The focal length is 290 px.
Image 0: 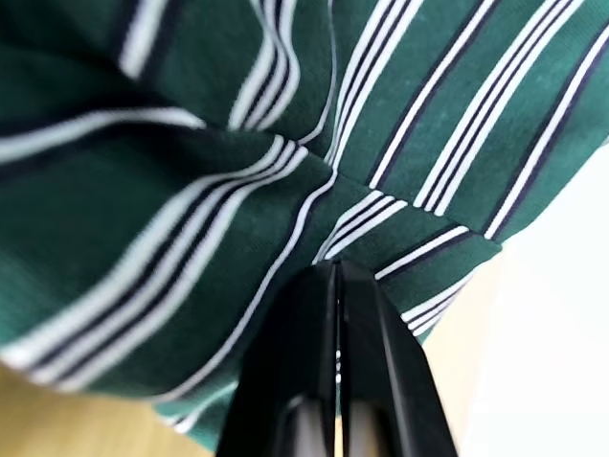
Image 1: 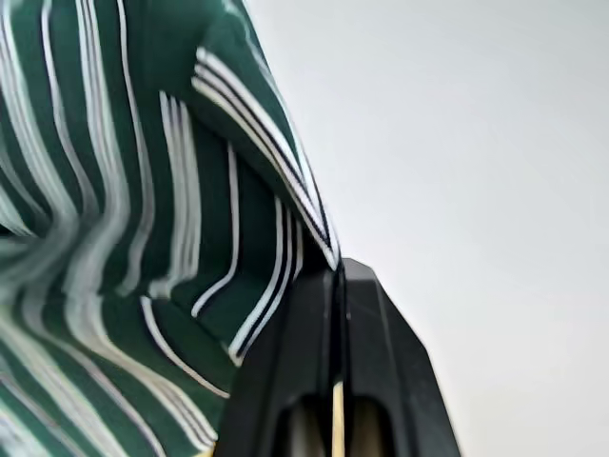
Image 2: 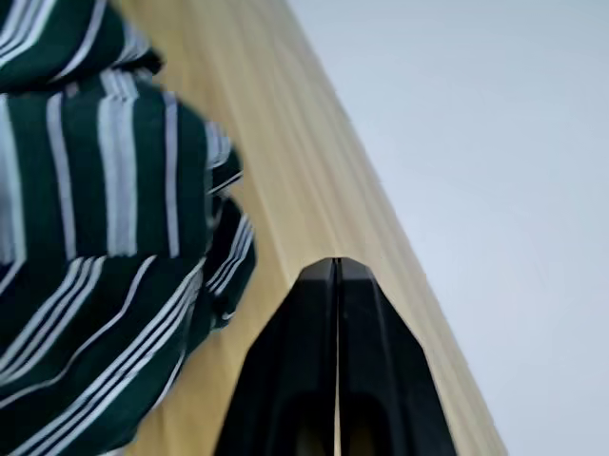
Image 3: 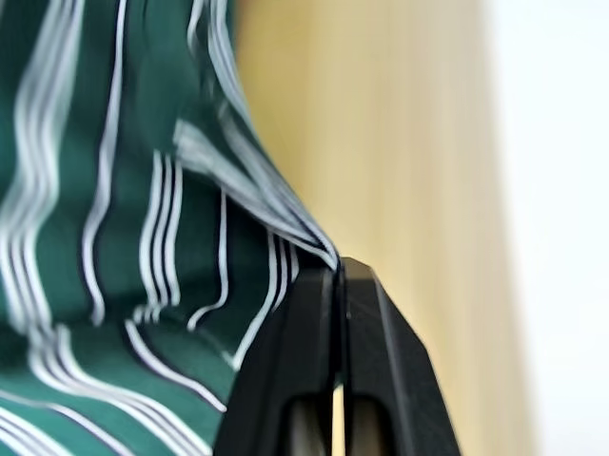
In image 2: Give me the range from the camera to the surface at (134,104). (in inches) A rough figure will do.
6 inches
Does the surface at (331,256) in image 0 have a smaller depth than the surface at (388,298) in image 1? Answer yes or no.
no
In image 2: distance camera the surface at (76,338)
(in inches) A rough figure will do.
6 inches
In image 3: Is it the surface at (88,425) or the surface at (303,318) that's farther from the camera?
the surface at (88,425)
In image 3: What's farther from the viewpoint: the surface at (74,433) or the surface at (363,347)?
the surface at (74,433)
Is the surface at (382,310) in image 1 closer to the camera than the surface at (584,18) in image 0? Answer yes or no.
yes
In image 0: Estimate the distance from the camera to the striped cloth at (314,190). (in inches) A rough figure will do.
4 inches
